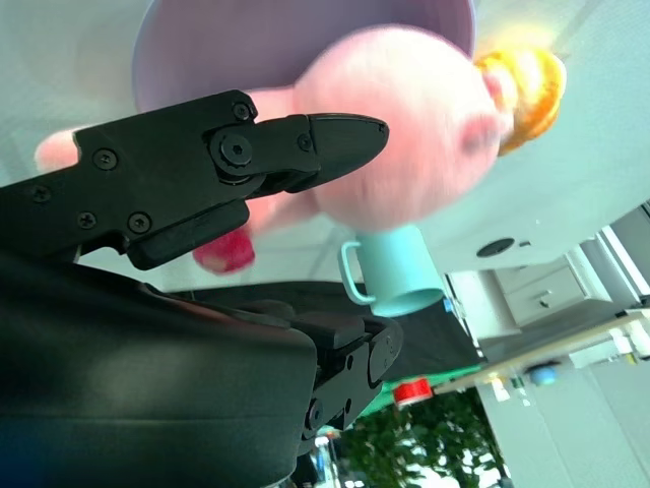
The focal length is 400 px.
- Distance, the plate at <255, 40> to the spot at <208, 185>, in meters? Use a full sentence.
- The plate at <255, 40> and the spot at <208, 185> are 0.171 m apart.
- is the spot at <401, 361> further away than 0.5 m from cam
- Yes
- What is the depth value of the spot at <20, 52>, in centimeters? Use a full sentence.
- The z-distance from the camera to the spot at <20, 52> is 20.6 cm.
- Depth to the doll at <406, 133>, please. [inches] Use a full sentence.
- The range from the camera to the doll at <406, 133> is 6.5 in.
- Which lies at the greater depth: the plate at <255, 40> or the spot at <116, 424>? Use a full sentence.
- Of the plate at <255, 40> and the spot at <116, 424>, the one with the larger depth is the plate at <255, 40>.
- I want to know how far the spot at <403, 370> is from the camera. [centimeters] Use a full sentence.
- The estimated depth of the spot at <403, 370> from the camera is 89.0 cm.
